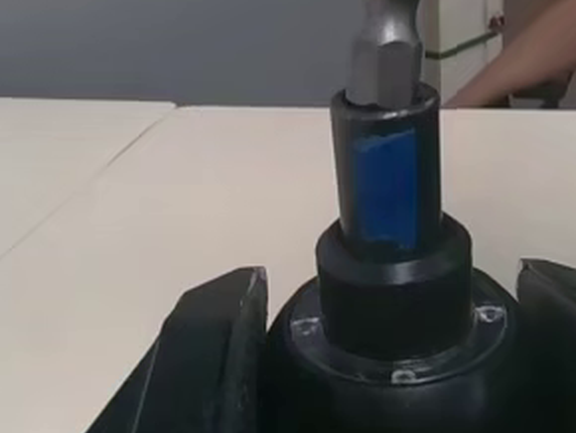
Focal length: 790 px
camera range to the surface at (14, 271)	41 cm
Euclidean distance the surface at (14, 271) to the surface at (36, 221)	5 cm
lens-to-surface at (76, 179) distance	49 cm
